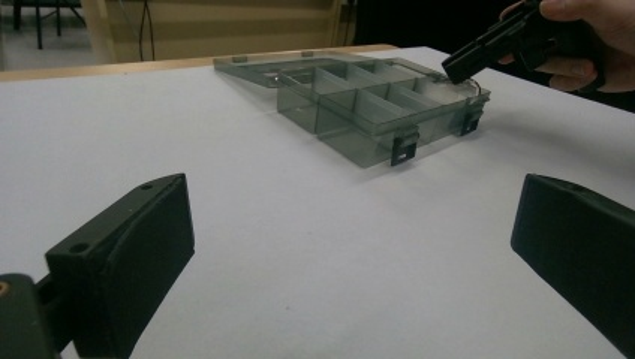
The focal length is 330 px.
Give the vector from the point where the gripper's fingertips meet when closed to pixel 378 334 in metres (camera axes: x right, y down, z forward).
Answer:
(0.018, 0.070, 0.039)

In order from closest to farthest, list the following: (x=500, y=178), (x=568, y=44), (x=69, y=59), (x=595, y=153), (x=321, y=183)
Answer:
(x=321, y=183) < (x=500, y=178) < (x=568, y=44) < (x=595, y=153) < (x=69, y=59)

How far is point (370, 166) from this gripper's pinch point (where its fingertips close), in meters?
0.163

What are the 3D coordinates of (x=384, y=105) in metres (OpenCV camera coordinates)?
(0.059, -0.065, 0.286)

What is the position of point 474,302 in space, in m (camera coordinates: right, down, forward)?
(0.084, 0.066, 0.173)

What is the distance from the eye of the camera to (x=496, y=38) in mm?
324

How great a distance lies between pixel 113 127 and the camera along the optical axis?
0.269 metres

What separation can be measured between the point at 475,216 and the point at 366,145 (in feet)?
0.312

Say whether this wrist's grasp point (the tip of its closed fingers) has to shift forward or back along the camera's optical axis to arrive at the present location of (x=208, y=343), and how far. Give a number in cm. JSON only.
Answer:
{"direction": "forward", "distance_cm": 2.6}

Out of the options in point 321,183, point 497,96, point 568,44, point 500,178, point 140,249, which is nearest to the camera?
point 140,249

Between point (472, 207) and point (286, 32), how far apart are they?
173.0 cm

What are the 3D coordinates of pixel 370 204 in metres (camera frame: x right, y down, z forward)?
(0.038, 0.017, 0.231)

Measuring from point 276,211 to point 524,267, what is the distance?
15.9cm

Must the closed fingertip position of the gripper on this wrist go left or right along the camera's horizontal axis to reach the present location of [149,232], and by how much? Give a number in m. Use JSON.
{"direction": "left", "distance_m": 0.046}

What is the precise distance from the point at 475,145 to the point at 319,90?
17.0 centimetres

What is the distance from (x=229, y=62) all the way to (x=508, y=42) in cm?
32.4

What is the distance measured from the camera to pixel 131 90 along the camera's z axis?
0.334 metres

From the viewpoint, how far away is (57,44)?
8.046 ft

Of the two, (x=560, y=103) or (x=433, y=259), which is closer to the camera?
(x=433, y=259)

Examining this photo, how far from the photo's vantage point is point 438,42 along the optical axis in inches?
49.88

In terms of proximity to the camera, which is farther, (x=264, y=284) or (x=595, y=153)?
(x=595, y=153)

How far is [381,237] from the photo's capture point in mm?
204

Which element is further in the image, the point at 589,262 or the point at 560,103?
the point at 560,103

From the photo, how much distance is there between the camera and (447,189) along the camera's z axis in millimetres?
259

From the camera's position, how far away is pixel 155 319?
0.470ft

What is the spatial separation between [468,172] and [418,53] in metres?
0.443

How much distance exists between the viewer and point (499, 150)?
1.090 feet
